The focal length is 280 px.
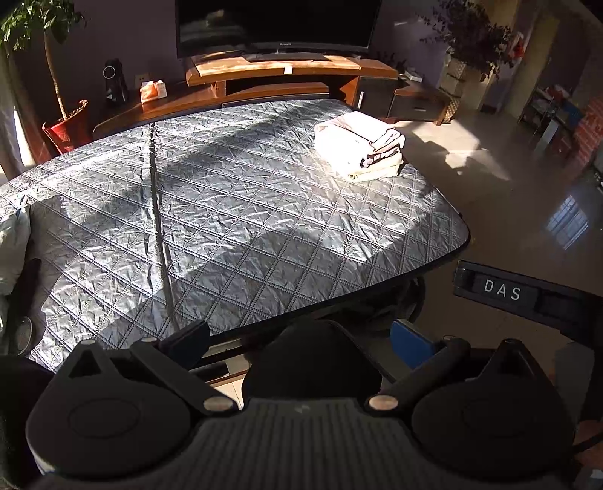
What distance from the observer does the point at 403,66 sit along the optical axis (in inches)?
65.39

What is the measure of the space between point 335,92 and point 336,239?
1327 mm

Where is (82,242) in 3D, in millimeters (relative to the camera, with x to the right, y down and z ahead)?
(-416, -25, 417)

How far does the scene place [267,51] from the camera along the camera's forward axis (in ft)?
3.647

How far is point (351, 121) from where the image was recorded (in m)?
0.578

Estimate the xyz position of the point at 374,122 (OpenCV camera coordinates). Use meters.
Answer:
(0.166, -0.301, 0.567)

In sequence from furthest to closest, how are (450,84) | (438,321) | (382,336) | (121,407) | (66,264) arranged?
(450,84), (438,321), (382,336), (66,264), (121,407)

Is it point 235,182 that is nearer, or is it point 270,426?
point 270,426

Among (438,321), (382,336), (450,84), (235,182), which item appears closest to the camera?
(235,182)

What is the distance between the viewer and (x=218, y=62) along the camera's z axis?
104.5 centimetres

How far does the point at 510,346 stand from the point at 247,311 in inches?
13.83

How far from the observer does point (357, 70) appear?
1.218 meters

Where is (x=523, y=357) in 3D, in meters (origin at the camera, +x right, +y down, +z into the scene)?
(0.078, 0.036, 0.070)

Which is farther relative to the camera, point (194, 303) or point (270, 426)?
point (194, 303)

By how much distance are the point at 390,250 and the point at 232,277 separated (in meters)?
0.276

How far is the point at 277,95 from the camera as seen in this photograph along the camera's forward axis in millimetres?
1164

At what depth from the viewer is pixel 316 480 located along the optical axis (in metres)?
0.037

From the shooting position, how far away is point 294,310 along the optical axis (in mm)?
400

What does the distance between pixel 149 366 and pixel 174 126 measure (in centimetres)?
76.9

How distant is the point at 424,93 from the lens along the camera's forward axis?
5.044 feet

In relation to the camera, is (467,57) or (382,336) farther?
(467,57)

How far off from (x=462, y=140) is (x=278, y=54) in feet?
4.835

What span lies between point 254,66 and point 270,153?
748 mm
